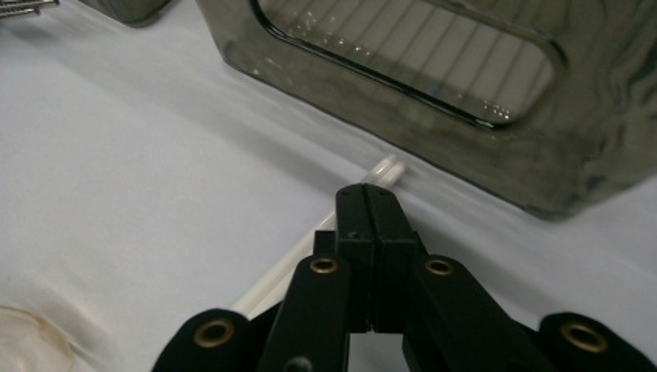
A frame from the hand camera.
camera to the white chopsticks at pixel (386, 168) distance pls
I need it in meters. 0.122
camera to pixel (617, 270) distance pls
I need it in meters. 0.104
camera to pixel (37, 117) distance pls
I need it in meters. 0.139
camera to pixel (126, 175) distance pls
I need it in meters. 0.126
